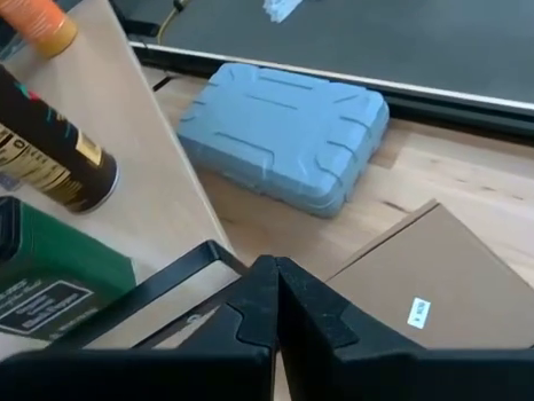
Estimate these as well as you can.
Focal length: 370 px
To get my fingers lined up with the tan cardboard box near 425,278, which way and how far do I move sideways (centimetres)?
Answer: Right: 10.9 cm
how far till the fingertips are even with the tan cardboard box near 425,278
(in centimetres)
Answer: 11.3 cm
